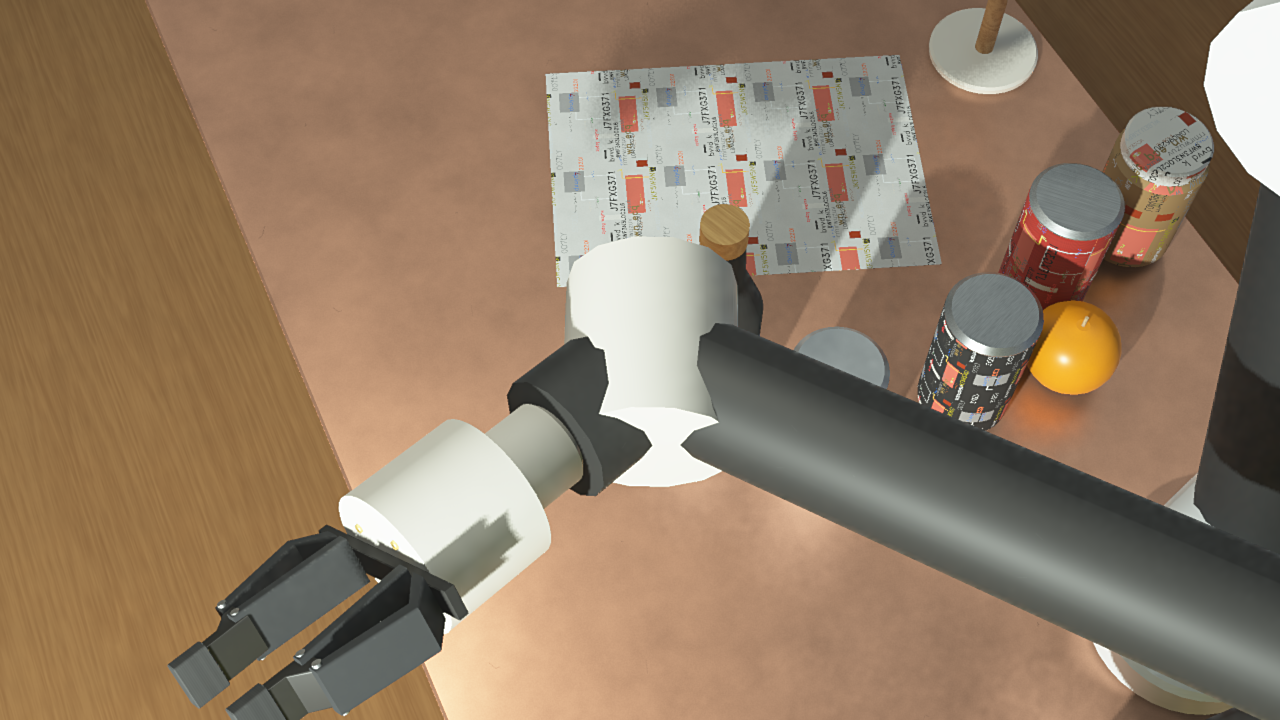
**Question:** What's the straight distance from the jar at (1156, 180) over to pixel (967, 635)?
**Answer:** 349 mm.

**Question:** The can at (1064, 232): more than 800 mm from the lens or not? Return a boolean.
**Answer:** True

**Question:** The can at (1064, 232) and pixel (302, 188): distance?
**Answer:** 585 mm.

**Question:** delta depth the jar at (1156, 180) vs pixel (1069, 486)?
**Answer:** 389 mm.

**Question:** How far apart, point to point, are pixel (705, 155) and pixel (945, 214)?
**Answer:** 196 mm.

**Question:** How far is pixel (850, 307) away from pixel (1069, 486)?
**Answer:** 477 mm.

